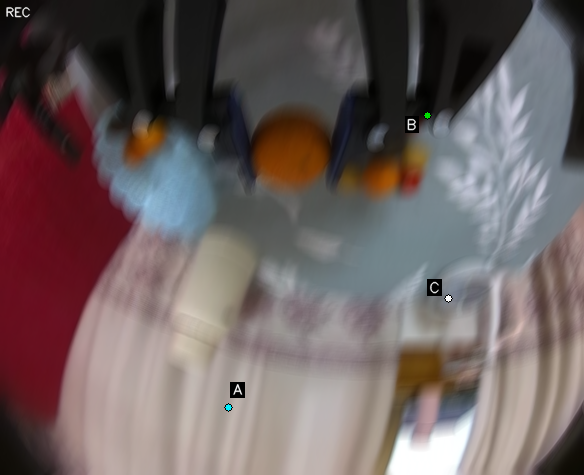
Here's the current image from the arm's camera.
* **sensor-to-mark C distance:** 35.7 centimetres
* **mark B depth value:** 6.4 centimetres
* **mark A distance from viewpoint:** 44.0 centimetres
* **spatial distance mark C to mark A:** 58.0 centimetres
